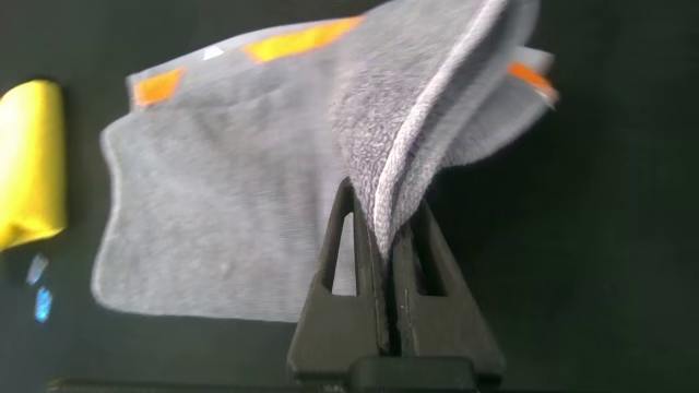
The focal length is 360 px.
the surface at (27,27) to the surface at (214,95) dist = 32.4 centimetres
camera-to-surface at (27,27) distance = 40.3 centimetres
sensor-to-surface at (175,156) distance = 26.8 centimetres
